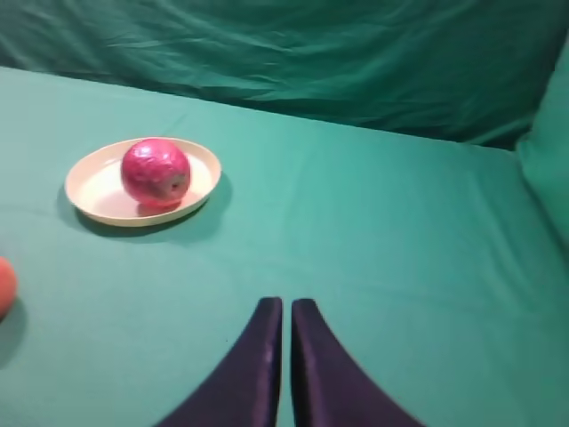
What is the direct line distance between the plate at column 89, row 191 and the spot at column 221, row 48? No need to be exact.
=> Straight line: 36 centimeters.
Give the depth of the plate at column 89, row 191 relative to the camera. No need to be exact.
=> 55 centimeters.
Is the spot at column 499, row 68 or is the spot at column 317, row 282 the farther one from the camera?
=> The spot at column 499, row 68 lies farther out.
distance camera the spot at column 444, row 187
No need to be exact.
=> Depth: 60 centimeters.
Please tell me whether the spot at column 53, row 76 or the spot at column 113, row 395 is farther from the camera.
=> Farther: the spot at column 53, row 76
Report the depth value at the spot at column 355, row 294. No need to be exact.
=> That's 44 centimeters.
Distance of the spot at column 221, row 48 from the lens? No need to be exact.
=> It's about 76 centimeters away.
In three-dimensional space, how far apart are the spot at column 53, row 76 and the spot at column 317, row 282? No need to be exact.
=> That's roughly 70 centimeters.
